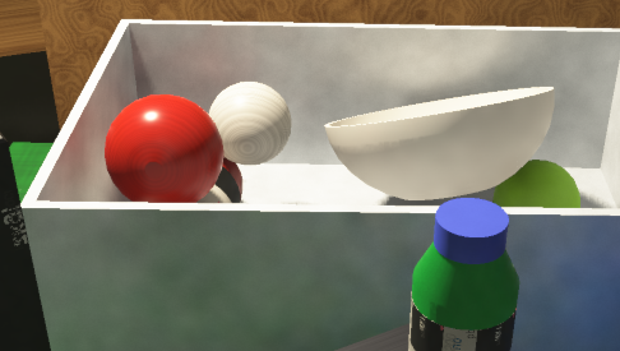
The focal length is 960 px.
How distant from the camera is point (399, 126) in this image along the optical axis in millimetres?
582

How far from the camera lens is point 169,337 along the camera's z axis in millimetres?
545

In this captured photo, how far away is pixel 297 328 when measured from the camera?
1.766 ft

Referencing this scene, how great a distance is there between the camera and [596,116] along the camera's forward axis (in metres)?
0.744

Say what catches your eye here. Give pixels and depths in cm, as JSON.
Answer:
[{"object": "ball", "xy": [251, 123], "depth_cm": 63.5}, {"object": "bowl", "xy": [444, 143], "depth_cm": 58.0}, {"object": "bottle", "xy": [462, 319], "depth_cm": 38.8}]

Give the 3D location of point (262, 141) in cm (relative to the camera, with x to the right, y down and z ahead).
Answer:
(-3.1, -2.3, 63.9)

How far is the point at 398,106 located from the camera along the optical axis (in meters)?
0.747

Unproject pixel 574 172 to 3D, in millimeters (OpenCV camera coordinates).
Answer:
(212, -2, 761)

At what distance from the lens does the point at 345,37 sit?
72.0 cm

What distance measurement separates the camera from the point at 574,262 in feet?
1.667

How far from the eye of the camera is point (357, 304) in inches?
20.78
